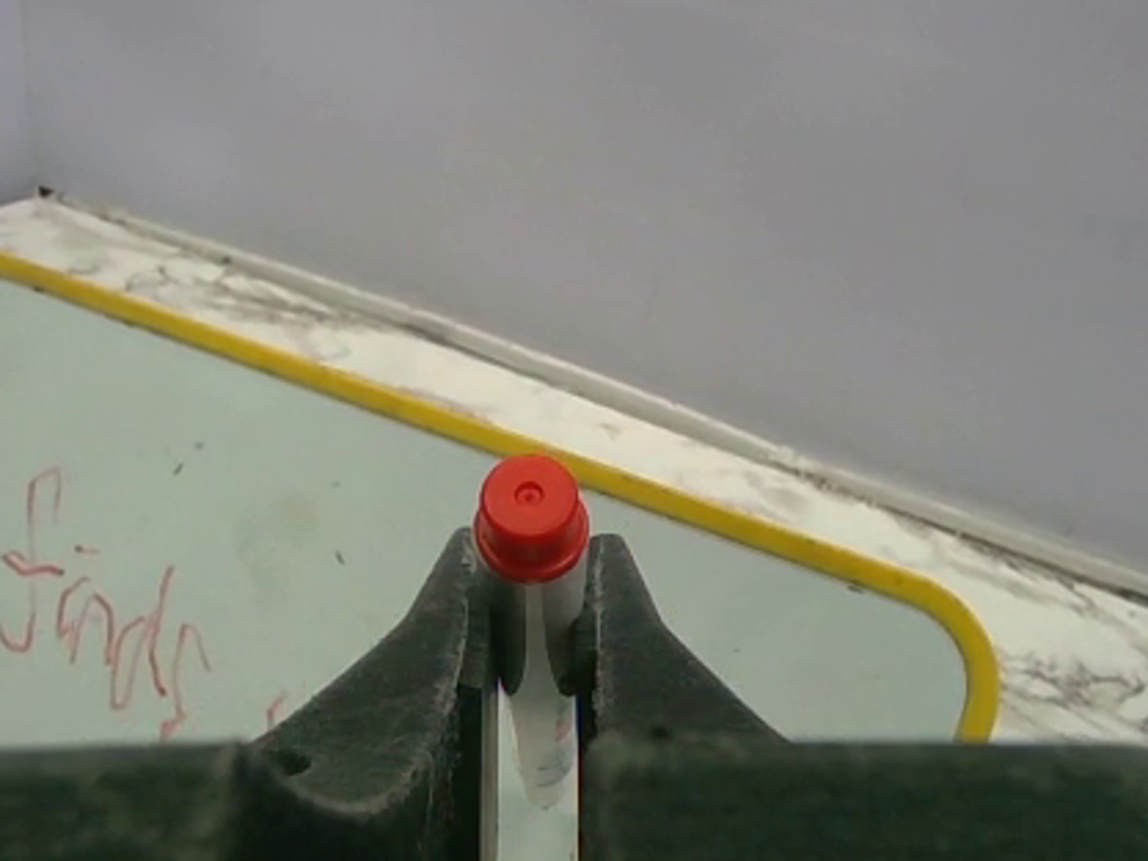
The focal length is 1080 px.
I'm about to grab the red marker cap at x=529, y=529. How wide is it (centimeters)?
approx. 1 cm

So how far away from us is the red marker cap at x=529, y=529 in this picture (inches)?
approx. 4 in

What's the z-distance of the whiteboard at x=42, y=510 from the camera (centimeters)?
approx. 25 cm

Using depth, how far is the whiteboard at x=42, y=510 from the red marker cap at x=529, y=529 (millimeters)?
approx. 197 mm

